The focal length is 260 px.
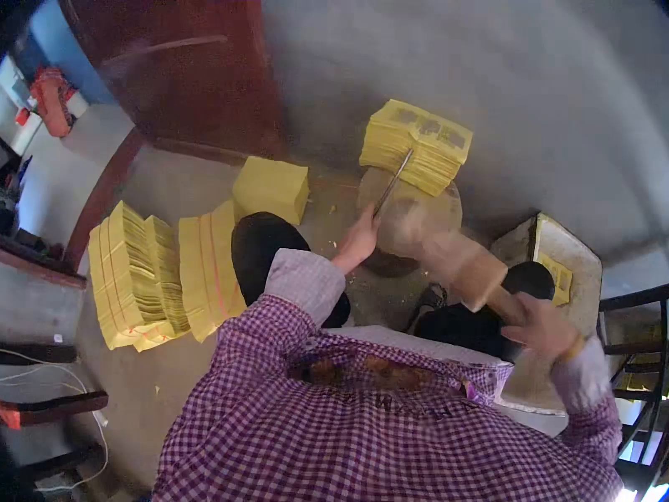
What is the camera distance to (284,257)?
397 mm

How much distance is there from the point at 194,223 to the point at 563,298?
1343mm

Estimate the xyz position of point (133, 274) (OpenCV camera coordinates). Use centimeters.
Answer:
(-61.0, 7.1, 60.1)

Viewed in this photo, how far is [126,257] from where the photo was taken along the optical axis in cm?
59.2

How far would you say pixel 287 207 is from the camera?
746mm

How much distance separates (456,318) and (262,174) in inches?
28.51

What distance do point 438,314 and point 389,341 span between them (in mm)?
341

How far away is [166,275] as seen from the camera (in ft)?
2.551

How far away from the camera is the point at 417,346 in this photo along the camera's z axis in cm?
40.5

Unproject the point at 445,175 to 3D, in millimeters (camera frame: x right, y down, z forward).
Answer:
(243, -166, 514)

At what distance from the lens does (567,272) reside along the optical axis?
0.660m

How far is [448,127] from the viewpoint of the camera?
1.603 feet

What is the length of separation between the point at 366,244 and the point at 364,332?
0.155 metres

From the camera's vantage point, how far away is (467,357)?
38.9cm

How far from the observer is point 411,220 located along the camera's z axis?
387 mm

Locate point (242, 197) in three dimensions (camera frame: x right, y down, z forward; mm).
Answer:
(-289, -168, 763)

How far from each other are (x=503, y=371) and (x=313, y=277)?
1.345 feet

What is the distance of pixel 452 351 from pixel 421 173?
1.267 feet
